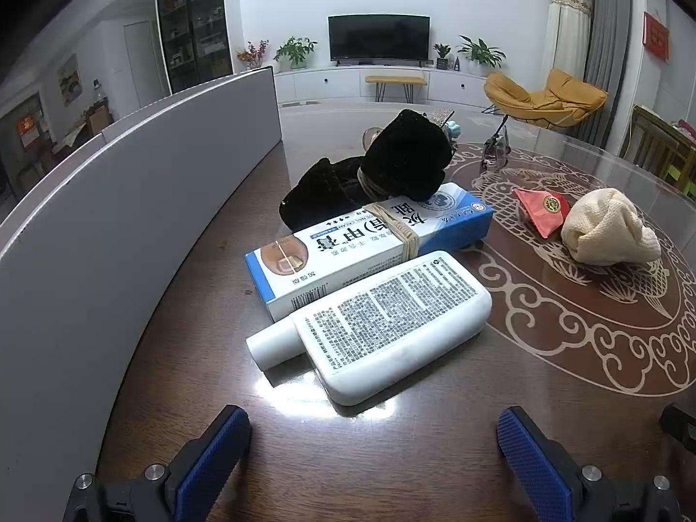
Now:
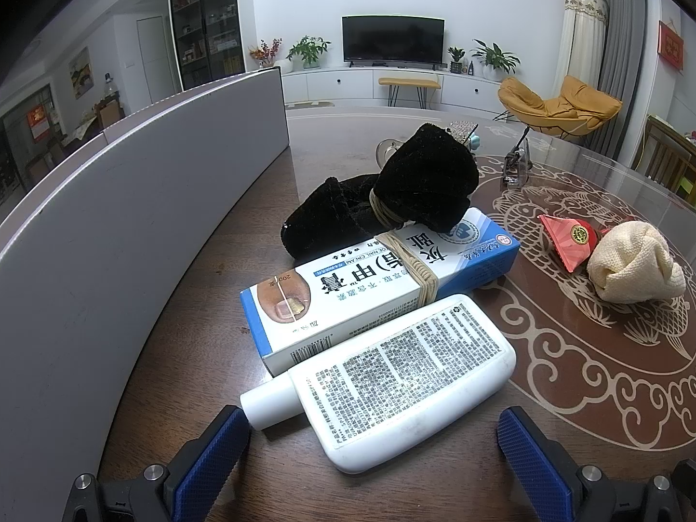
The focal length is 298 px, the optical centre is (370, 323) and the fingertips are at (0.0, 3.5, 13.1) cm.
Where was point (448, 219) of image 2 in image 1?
[425, 187]
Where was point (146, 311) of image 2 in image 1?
[155, 282]
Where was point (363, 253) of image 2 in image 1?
[352, 219]
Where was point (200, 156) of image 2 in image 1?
[199, 148]
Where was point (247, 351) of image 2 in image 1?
[251, 309]
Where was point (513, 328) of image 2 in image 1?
[490, 282]
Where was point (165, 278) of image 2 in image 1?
[172, 254]
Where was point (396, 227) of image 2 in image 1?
[382, 199]
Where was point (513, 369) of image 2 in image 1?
[490, 311]
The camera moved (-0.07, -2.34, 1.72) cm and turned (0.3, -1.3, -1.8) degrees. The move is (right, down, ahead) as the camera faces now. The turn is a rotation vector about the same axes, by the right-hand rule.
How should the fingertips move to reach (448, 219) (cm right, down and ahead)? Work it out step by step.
Same point in image 1: (425, 187)
Lens distortion: too large to triangulate
Estimated depth: about 14.6 cm
Right of the camera: about 4.1 cm
Down from the camera: about -5.5 cm
From the fingertips = (right, down, depth) - fingertips = (4.1, -5.5, 14.6) - (0.0, 3.5, 13.1) = (4.1, -9.0, 1.5) cm
Would the fingertips close on that exact spot? no
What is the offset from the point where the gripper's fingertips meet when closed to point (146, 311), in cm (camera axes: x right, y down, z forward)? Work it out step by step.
Same point in image 1: (155, 282)
Lens distortion: too large to triangulate
Estimated depth: about 14.4 cm
Right of the camera: about -13.7 cm
Down from the camera: about -0.8 cm
From the fingertips = (right, down, depth) - fingertips = (-13.7, -0.8, 14.4) - (0.0, 3.5, 13.1) = (-13.7, -4.3, 1.3) cm
Would the fingertips close on that exact spot? no
